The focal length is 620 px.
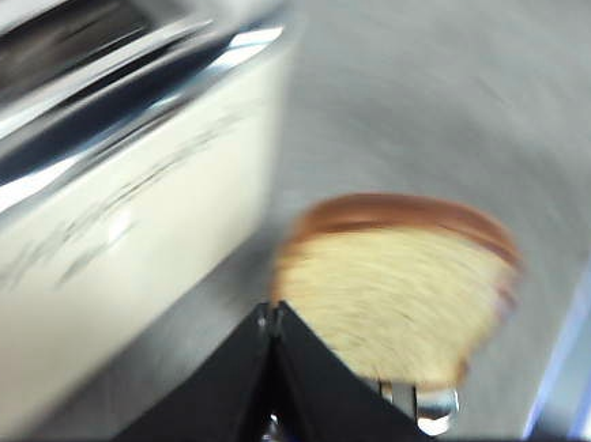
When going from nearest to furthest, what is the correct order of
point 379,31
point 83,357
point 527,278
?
point 83,357
point 527,278
point 379,31

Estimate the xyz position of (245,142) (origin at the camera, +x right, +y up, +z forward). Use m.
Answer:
(-0.024, 0.038, 0.297)

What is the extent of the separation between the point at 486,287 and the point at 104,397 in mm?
216

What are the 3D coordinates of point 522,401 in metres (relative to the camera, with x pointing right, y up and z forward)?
(0.127, -0.102, 0.360)

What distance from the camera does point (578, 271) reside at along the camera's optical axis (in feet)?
1.318

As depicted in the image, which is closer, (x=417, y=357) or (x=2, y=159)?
(x=2, y=159)

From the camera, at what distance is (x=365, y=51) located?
1.595 ft

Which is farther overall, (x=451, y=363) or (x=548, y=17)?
(x=548, y=17)

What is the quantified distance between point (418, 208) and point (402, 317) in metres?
0.059

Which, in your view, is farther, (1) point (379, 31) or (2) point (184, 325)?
(1) point (379, 31)

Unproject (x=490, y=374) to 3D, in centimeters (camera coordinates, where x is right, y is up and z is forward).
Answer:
(11.2, -8.9, 36.6)

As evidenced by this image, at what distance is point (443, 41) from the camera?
0.494 metres

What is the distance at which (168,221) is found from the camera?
0.915ft

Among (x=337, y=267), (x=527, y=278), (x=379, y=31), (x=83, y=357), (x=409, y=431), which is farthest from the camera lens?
(x=379, y=31)

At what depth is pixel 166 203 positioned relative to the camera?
0.268 m

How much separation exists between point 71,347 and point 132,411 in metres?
0.076

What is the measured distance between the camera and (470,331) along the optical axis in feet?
0.975

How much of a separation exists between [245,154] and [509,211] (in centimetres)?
20.5

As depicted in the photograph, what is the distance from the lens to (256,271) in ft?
1.268

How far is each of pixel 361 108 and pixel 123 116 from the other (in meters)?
0.269

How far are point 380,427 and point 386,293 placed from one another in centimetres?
20.2

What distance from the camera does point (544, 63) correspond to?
1.601 ft

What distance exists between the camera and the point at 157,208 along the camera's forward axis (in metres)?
0.264
